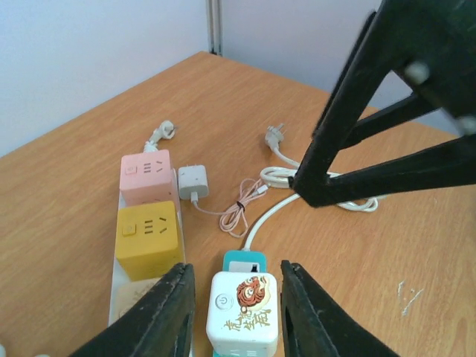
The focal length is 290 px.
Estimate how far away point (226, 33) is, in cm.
78.0
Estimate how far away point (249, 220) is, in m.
0.404
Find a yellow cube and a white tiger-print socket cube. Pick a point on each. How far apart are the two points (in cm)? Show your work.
Yellow cube: at (149, 241), depth ≈ 27.9 cm
White tiger-print socket cube: at (242, 321), depth ≈ 22.8 cm
Difference in the image plane ≈ 10.2 cm
Depth difference = 27.9 - 22.8 = 5.1 cm
Distance = sqrt(difference in the image plane^2 + depth difference^2) = sqrt(10.2^2 + 5.1^2) = 11.4 cm
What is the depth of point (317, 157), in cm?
11.4
